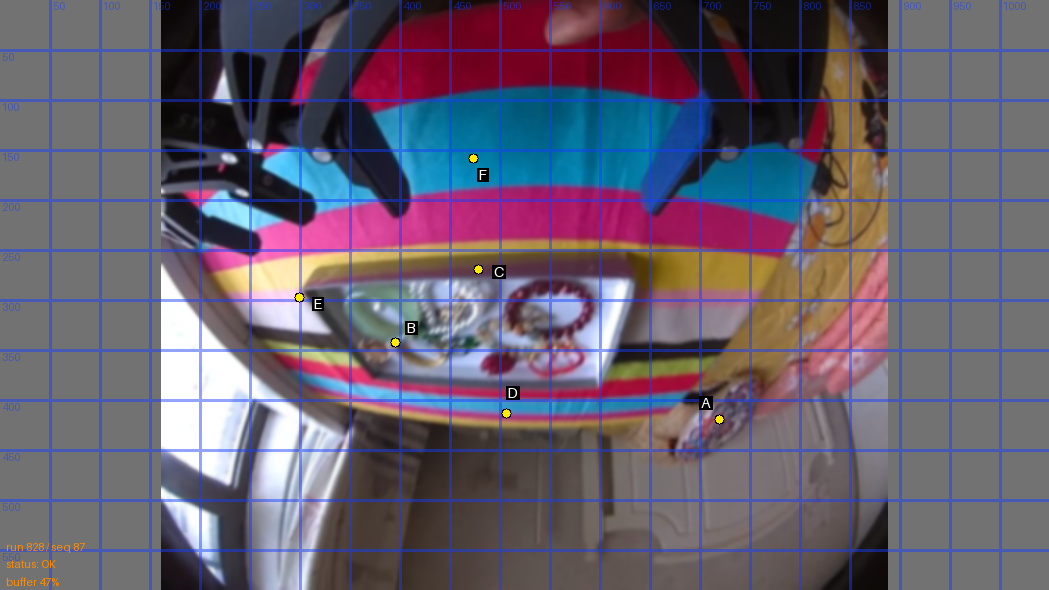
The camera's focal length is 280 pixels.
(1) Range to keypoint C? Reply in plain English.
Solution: The camera is 19.5 centimetres from keypoint C.
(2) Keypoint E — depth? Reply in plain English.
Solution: That's 25.9 centimetres.
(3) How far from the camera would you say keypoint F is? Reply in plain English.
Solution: Keypoint F sits about 15.9 centimetres away.
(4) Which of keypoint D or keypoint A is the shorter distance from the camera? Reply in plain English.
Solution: Closer: keypoint D
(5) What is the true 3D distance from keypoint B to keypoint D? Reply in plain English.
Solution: I'd say 24.8 centimetres.
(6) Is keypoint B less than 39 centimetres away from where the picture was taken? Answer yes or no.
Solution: yes
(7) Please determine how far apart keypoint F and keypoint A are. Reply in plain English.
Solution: The distance is about 89.7 centimetres.
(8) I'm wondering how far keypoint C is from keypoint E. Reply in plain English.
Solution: That's roughly 25.1 centimetres.
